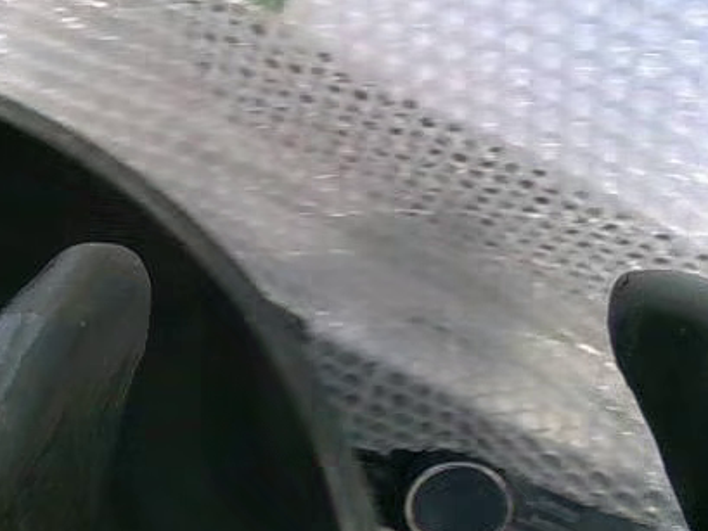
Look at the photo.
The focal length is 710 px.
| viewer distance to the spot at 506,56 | 186 mm |
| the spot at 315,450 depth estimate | 168 mm |
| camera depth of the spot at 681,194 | 198 mm |
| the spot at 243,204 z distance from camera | 233 mm |
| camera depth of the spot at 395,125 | 206 mm |
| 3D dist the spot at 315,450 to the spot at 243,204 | 95 mm |
